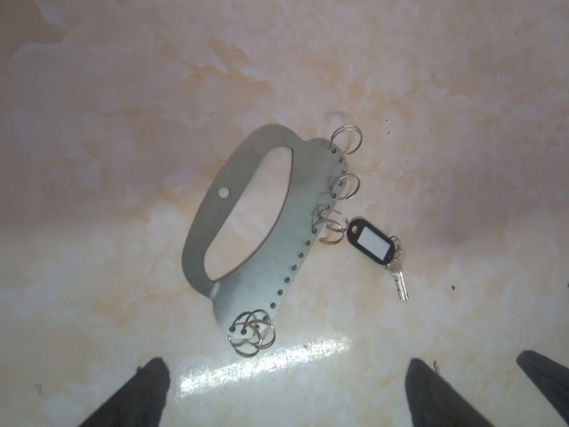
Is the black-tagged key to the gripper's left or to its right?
My answer: right.
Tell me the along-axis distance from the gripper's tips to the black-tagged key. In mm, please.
126mm forward.
